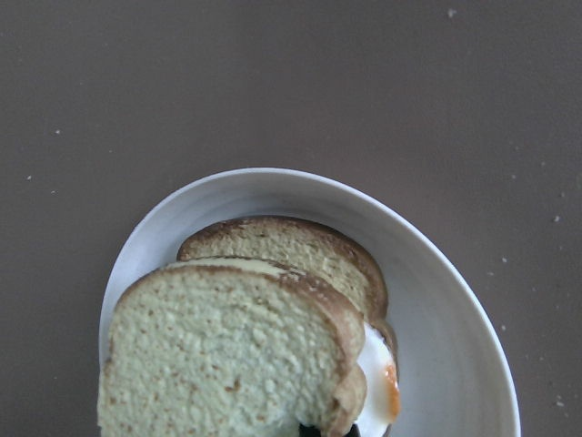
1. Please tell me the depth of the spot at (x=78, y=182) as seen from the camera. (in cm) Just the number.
26.1
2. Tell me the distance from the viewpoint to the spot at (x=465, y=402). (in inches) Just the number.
6.7
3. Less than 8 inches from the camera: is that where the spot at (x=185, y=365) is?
Yes.
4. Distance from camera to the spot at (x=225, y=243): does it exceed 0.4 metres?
No.
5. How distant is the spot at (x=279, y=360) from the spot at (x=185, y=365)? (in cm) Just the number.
3.4
